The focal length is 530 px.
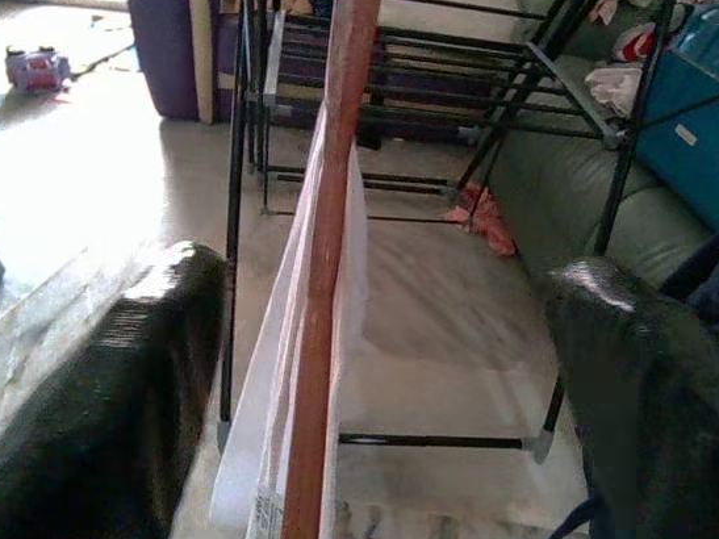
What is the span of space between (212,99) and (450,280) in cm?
82.5

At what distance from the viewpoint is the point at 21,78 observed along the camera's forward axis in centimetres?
149.4

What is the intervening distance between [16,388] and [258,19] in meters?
0.70

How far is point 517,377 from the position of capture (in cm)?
100.1

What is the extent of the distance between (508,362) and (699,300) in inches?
25.72

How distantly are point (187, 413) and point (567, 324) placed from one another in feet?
0.21

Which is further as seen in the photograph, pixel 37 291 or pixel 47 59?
pixel 47 59

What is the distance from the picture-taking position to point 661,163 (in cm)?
84.8

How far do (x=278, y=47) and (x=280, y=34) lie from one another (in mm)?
48

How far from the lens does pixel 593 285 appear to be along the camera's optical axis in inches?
3.47

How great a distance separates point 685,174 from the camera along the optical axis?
0.81 m

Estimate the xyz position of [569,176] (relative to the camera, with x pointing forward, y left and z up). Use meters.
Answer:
(0.951, -0.373, 0.165)

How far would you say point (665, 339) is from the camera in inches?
2.78

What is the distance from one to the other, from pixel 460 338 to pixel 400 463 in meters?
0.29

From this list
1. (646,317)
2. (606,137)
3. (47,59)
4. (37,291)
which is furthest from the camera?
(47,59)

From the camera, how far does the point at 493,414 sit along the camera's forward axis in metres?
0.94

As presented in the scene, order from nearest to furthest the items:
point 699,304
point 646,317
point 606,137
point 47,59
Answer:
point 646,317
point 699,304
point 606,137
point 47,59

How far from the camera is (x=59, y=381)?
0.06 metres

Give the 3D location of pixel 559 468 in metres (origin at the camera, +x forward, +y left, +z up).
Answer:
(0.900, -0.330, -0.328)

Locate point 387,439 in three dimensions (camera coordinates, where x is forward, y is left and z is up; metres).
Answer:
(0.848, -0.043, -0.267)

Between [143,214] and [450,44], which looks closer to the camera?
[450,44]

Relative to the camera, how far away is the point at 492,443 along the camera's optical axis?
0.88 meters
